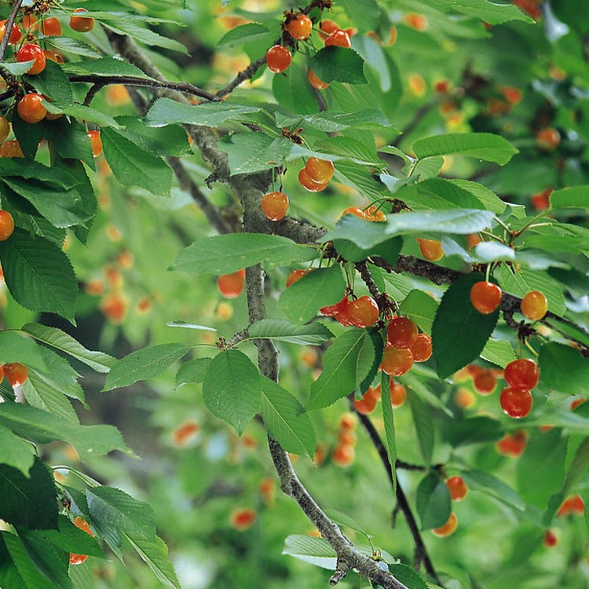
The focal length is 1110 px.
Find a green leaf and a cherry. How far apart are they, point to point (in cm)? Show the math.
Green leaf: at (239, 252), depth: about 64.0 cm
Cherry: at (522, 374), depth: about 66.2 cm
Offset across the image: about 18.1 cm
Depth offset = 66.2 - 64.0 = 2.2 cm
Straight-line distance = sqrt(offset across the image^2 + depth offset^2) = sqrt(18.1^2 + 2.2^2) = 18.2 cm
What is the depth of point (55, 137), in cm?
68.6
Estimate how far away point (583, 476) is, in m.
0.81
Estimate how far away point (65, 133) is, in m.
0.69
